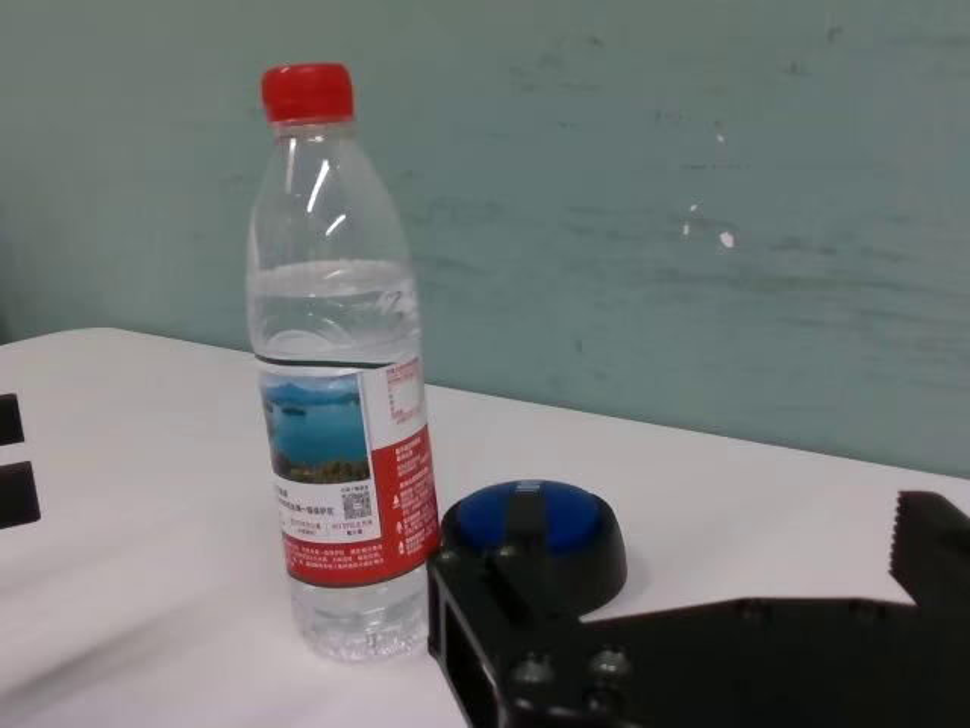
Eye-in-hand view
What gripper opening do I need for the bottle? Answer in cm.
approx. 5.9 cm
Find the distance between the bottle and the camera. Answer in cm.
approx. 32.1 cm
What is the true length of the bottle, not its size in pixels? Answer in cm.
approx. 22.0 cm
